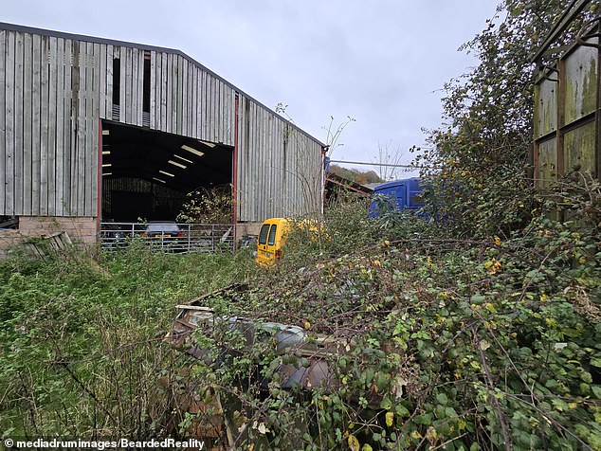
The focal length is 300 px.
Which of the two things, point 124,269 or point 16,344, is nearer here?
point 16,344

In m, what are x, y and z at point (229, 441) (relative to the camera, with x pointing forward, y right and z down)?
(1.84, -0.44, 1.33)

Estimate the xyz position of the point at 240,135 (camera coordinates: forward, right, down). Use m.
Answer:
(12.06, -2.44, -3.66)

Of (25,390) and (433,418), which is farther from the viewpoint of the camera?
(25,390)

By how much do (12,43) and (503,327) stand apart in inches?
462

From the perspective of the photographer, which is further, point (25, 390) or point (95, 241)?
point (95, 241)

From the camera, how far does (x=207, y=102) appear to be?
10.9 metres

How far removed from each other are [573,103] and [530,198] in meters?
0.96

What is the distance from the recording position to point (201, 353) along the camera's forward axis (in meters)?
2.26

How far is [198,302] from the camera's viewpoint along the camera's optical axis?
131 inches

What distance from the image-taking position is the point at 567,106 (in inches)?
116

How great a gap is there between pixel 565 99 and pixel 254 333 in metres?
3.69

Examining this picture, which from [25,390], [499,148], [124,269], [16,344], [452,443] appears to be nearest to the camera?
[452,443]

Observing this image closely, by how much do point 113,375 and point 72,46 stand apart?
10028 millimetres

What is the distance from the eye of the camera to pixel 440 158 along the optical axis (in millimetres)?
4973

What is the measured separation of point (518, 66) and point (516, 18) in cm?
81

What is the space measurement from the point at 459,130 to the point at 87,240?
957 cm

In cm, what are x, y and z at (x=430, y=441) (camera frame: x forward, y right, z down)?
(132, 58, 96)

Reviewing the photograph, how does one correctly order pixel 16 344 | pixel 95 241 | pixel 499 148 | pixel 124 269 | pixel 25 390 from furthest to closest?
1. pixel 95 241
2. pixel 124 269
3. pixel 499 148
4. pixel 16 344
5. pixel 25 390

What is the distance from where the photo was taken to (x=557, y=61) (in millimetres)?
3092

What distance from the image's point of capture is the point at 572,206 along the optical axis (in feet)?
7.86

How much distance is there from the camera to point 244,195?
12289 millimetres

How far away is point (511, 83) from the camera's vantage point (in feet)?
15.1
